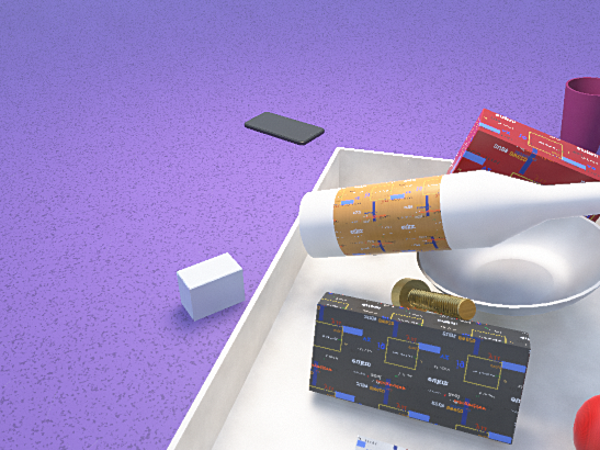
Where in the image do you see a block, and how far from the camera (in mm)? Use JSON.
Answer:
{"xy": [211, 285], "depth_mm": 666}

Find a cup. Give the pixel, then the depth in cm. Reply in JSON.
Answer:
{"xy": [588, 110], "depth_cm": 93.8}

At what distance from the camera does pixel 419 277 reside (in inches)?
29.10

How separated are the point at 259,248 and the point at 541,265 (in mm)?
334

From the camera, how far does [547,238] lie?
2.194 ft

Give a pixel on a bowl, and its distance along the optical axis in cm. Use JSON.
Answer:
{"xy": [527, 268], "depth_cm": 65.4}

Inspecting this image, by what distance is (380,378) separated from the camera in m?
0.56

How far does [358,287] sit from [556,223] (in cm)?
22.3

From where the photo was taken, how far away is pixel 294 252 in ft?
2.34

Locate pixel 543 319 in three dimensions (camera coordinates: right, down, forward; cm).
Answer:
(26.0, 10.2, 67.9)

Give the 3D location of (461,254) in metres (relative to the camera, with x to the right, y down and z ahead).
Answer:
(0.176, 0.032, 0.683)

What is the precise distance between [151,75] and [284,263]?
85.6cm

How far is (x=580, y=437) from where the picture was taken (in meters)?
0.51

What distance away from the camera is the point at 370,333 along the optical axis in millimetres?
549

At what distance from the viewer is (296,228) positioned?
704 mm

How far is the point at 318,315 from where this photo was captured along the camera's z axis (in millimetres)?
560

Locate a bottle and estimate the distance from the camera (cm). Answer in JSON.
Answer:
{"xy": [443, 212], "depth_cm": 58.8}

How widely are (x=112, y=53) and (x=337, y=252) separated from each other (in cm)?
111.6
